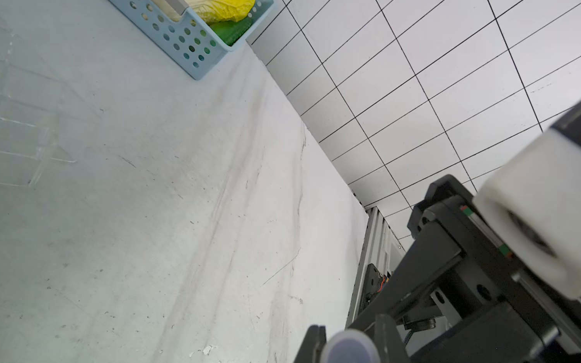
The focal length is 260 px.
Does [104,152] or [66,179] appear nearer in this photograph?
[66,179]

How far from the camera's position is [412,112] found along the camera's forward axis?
0.582 metres

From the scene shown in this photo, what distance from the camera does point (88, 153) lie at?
28.5 centimetres

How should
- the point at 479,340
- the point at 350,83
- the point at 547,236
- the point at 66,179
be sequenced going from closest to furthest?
1. the point at 547,236
2. the point at 479,340
3. the point at 66,179
4. the point at 350,83

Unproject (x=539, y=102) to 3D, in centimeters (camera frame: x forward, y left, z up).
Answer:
(46.5, -51.7, 15.6)

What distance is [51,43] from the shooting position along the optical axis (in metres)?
0.304

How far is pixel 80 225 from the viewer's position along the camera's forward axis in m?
0.256

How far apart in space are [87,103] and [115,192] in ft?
0.303

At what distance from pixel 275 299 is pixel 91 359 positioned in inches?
7.43

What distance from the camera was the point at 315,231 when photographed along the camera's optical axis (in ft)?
1.588

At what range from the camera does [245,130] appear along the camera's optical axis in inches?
18.15

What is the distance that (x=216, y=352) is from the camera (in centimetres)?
28.3

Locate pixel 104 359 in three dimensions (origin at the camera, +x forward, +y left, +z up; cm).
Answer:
(22.9, 14.1, -13.0)

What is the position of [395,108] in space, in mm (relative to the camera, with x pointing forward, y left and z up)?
(593, -255, 165)

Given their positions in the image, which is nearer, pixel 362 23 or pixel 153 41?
pixel 153 41

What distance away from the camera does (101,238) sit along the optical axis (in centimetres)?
26.2

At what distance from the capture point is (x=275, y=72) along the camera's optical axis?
680 mm

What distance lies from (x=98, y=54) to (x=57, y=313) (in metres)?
0.252

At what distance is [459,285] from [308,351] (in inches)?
3.81

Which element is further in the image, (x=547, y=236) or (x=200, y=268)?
(x=200, y=268)

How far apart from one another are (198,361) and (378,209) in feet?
1.871

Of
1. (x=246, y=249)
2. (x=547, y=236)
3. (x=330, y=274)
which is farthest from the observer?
(x=330, y=274)

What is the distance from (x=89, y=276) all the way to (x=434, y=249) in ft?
0.878
